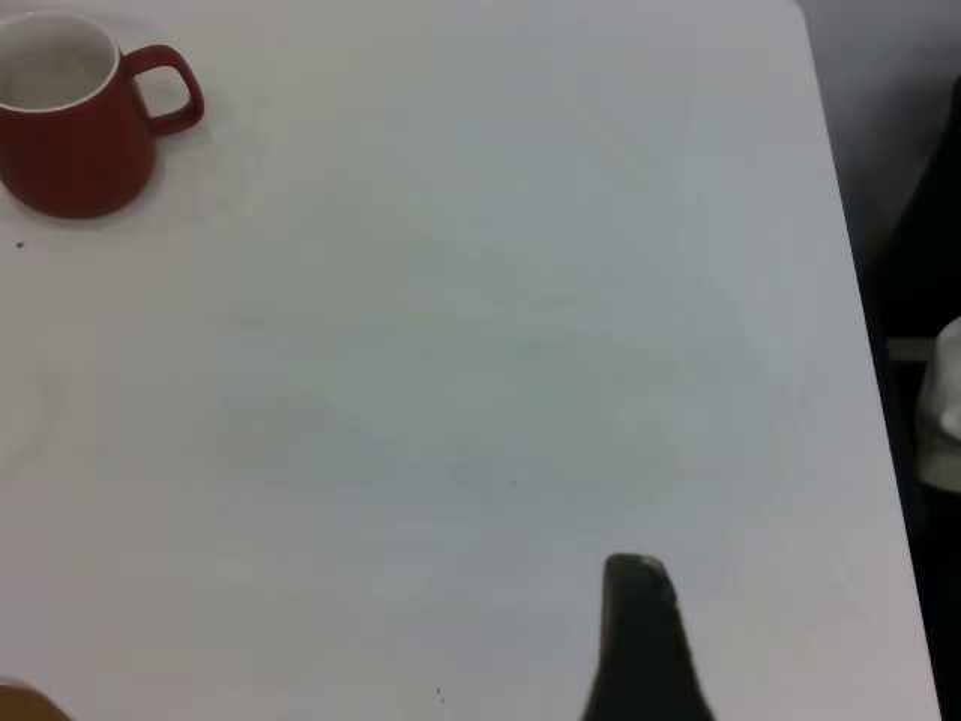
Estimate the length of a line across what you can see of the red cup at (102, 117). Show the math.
True span ≈ 10.4 cm
Edges: (102, 29), (102, 214)
Span in the image = 214 - 29 = 185 px
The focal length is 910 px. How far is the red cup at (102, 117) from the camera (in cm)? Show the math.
Depth = focal length * true span / span in the image = 910 * 10.4 / 185 = 51.2 cm
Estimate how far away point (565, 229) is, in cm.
58.0
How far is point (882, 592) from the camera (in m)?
0.481
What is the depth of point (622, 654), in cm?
9.9
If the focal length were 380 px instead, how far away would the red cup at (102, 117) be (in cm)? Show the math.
Depth = focal length * true span / span in the image = 380 * 10.4 / 185 = 21.4 cm
